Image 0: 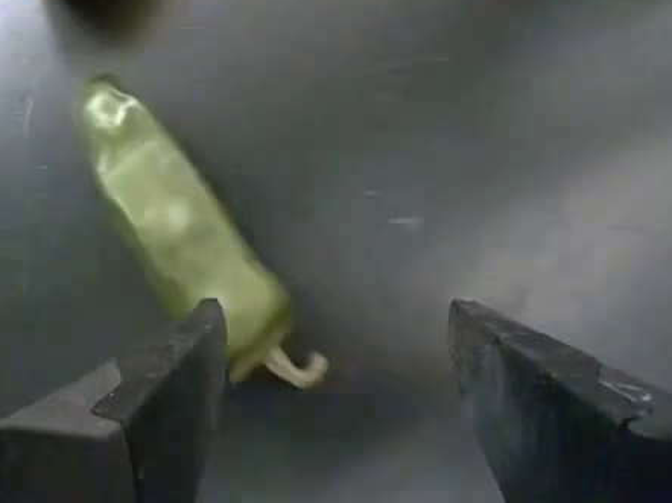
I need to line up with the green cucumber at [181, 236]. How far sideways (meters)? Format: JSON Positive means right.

{"right_m": -0.046}

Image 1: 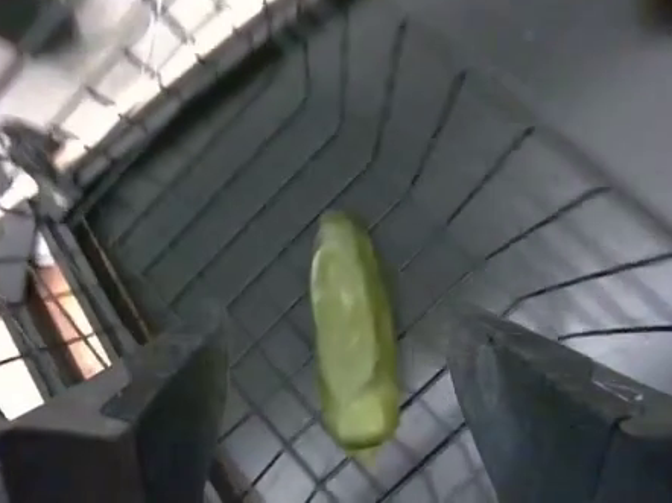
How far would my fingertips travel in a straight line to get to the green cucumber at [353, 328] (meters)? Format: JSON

{"answer_m": 0.145}

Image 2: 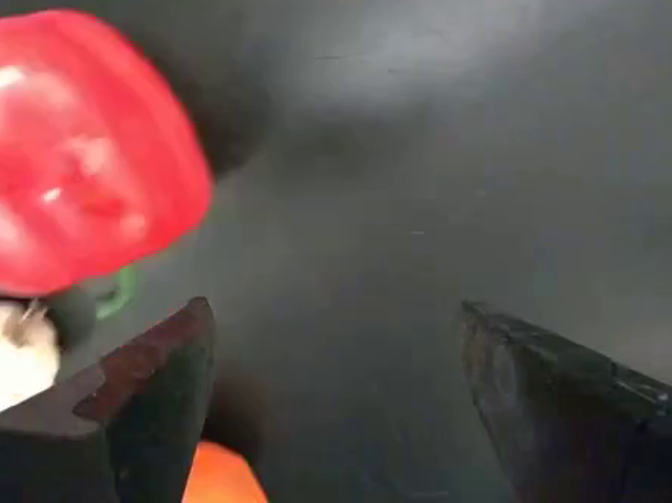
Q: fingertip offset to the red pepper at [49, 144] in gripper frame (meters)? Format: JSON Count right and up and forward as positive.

{"right_m": -0.073, "up_m": 0.034, "forward_m": 0.029}

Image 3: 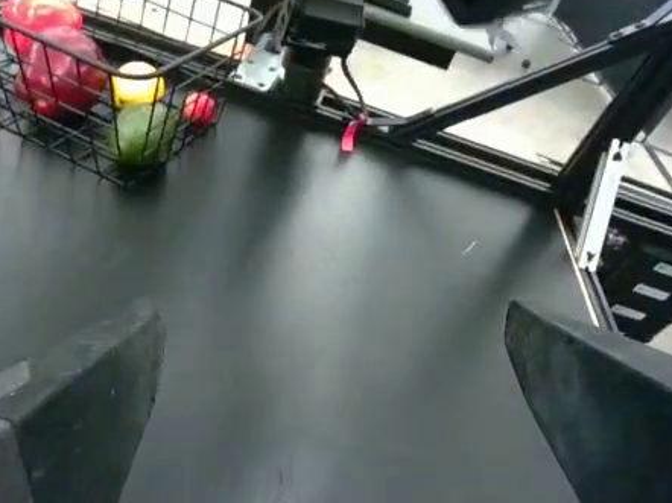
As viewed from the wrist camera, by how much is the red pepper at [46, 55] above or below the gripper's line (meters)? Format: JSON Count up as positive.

{"up_m": 0.056}

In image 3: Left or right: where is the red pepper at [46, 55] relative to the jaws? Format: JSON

{"answer": "left"}

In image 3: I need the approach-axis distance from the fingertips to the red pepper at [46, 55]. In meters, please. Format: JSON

{"answer_m": 0.347}

